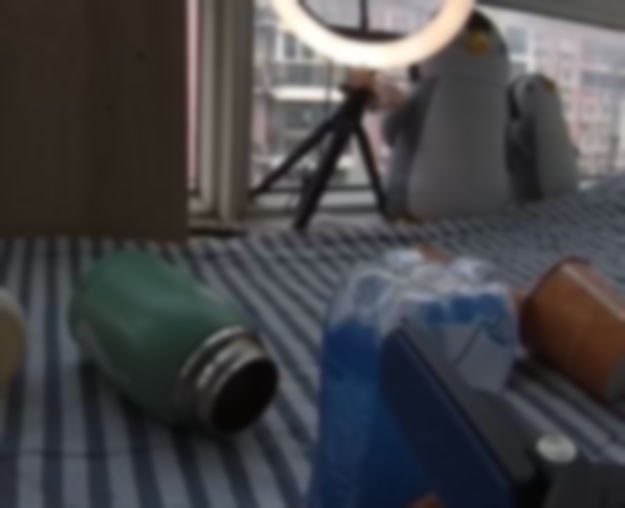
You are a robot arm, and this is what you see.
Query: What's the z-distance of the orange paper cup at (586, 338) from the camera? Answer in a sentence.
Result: The distance between the camera and the orange paper cup at (586, 338) comes out to 32.8 cm.
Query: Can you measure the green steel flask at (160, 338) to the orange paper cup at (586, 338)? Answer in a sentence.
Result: As the crow flies, the green steel flask at (160, 338) to the orange paper cup at (586, 338) is 25.3 cm.
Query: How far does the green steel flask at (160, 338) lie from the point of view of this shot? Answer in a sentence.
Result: The green steel flask at (160, 338) has a depth from the camera of 27.3 cm.
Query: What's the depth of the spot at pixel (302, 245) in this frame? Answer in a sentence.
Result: The image puts the spot at pixel (302, 245) at a depth of 58.4 cm.
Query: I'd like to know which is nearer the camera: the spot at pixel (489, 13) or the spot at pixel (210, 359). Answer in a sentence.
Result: For the spot at pixel (489, 13) versus the spot at pixel (210, 359), closer to the camera is the spot at pixel (210, 359).
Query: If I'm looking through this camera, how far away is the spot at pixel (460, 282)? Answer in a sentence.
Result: In this image, the depth of the spot at pixel (460, 282) is roughly 17.7 cm.
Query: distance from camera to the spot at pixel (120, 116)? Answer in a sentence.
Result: The distance between the camera and the spot at pixel (120, 116) comes out to 55.0 cm.
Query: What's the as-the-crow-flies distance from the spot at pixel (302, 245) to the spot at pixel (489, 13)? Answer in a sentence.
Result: From the spot at pixel (302, 245) to the spot at pixel (489, 13) it is 51.6 cm.
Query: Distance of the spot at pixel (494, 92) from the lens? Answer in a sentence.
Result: Looking through the camera, the spot at pixel (494, 92) is about 70.8 cm away.
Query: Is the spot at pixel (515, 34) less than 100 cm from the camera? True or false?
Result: True
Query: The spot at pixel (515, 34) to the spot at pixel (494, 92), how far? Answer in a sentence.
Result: The Euclidean distance from the spot at pixel (515, 34) to the spot at pixel (494, 92) measures 22.1 cm.
